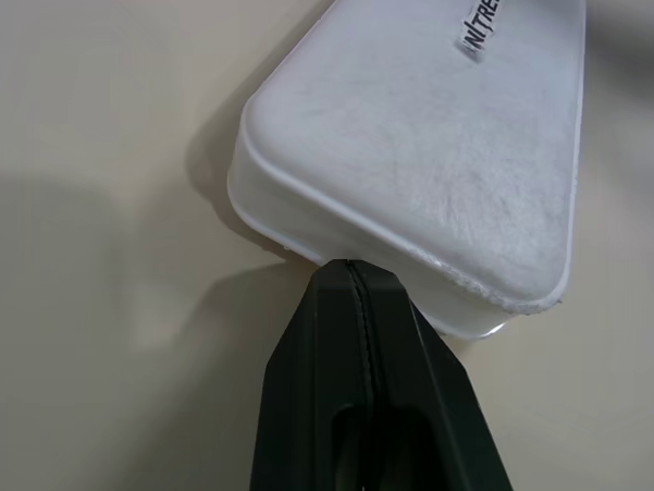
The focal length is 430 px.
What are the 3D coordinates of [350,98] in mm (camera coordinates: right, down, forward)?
(5, -33, 96)

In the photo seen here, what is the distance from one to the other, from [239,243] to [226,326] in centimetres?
2.1

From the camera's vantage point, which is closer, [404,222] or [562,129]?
[404,222]

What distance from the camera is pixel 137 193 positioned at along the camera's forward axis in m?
0.103

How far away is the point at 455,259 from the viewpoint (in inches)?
3.43

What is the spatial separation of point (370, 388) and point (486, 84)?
0.301 feet

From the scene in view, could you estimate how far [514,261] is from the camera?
0.291 ft

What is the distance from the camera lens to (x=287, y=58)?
0.101 m

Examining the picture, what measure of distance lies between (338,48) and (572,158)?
67mm

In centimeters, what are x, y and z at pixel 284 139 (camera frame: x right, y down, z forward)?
(-0.9, -2.1, 8.6)

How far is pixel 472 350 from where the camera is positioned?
0.369 feet

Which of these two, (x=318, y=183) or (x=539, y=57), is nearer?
(x=318, y=183)

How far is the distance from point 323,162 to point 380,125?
0.018 metres

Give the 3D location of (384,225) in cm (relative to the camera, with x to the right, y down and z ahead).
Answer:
(1.1, -0.4, 8.6)

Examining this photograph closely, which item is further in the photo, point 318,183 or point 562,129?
point 562,129

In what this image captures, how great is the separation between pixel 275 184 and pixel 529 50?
0.096m

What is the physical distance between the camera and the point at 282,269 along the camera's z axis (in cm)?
10.6

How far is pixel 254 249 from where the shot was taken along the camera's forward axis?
10.6cm

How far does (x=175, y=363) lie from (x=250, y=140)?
0.048 meters

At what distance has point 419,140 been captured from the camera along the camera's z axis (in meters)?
0.096

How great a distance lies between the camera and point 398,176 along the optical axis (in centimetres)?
8.9
